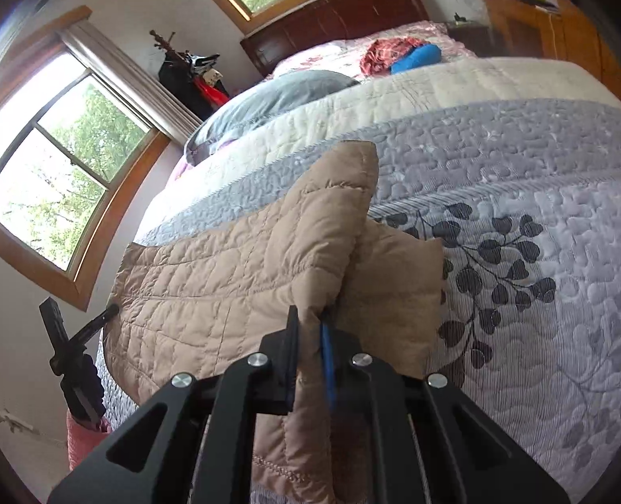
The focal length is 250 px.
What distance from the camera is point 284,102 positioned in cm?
70.7

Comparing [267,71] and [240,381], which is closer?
[240,381]

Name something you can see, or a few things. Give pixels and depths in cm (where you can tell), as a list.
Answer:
- red patterned cloth (389, 52): 91.8 cm
- window (58, 172)

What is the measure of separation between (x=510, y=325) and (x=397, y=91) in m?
0.400

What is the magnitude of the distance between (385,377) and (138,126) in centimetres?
231.3

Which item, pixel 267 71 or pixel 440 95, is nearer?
pixel 440 95

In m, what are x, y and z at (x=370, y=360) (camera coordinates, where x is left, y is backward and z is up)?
(-0.020, -0.074, -0.036)

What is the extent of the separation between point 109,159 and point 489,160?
2074mm

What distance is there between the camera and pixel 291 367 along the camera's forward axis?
7.4cm

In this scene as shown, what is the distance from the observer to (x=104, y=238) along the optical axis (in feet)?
3.762

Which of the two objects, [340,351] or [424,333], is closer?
[340,351]

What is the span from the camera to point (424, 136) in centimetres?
26.0

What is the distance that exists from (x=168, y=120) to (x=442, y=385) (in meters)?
2.115

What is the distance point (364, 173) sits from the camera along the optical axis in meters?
0.155

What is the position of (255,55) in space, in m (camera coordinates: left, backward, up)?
(0.557, -1.837, 1.974)

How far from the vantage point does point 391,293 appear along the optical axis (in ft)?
0.544

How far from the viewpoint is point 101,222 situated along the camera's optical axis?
1143 mm

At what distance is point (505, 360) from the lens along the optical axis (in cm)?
12.3
